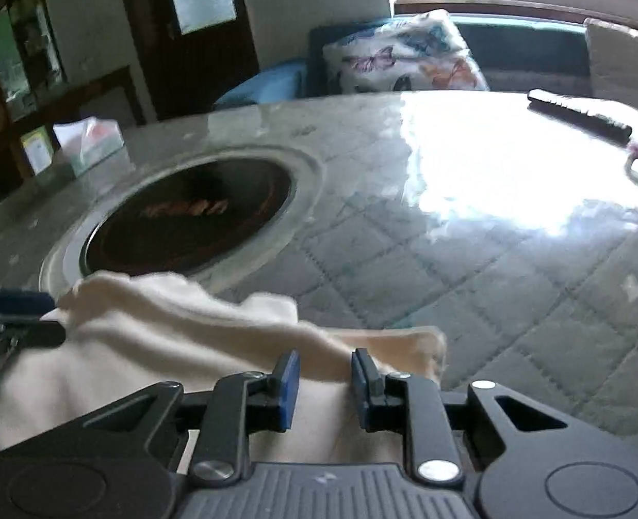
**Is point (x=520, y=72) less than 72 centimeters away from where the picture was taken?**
Nope

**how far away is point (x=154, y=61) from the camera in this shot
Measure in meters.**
2.236

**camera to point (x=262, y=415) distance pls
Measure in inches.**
3.4

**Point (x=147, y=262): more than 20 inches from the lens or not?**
Nope

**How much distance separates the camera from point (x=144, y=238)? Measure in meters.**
0.348

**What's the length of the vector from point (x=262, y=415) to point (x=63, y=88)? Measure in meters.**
3.265

